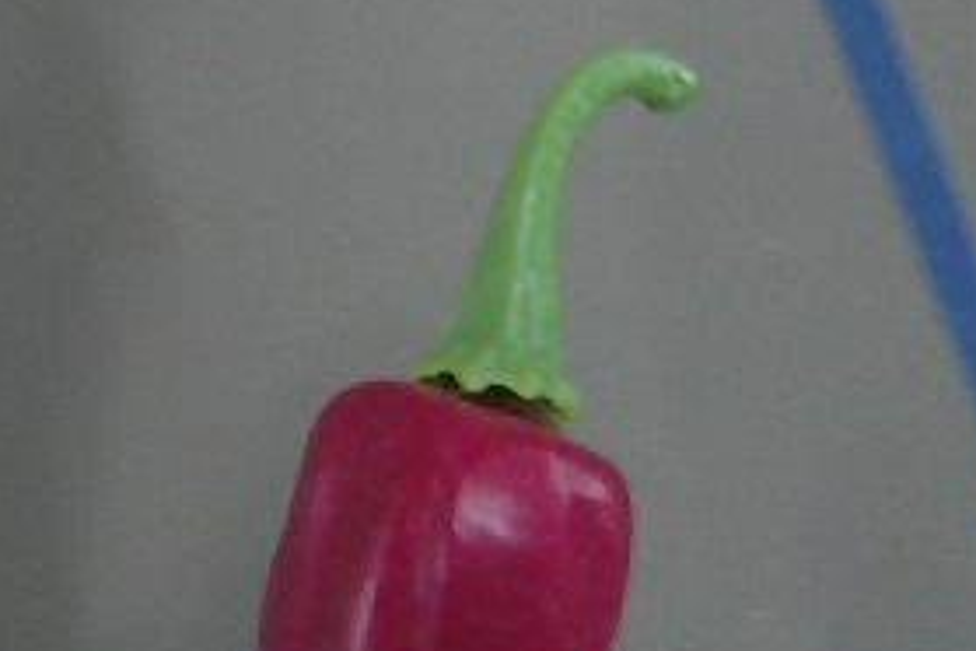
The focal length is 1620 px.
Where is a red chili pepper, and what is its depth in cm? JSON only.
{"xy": [453, 551], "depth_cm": 13.8}
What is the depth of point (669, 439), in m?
0.257
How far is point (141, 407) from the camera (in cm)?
25.4
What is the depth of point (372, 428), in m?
0.146
